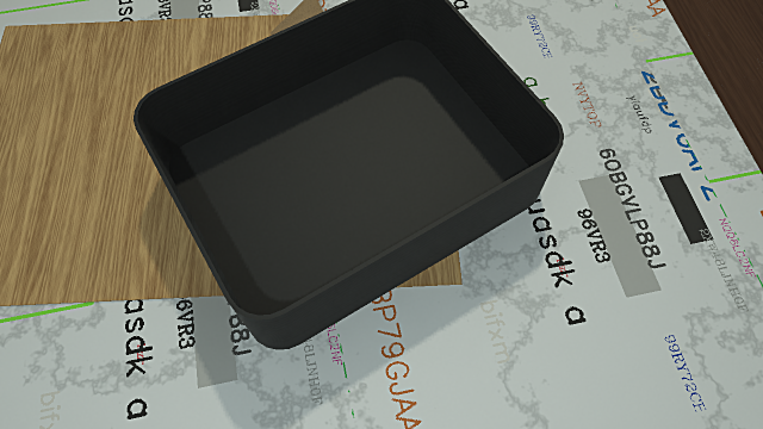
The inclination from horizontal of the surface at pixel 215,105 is 90 degrees.
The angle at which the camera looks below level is 63 degrees.
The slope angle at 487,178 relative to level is 0 degrees.
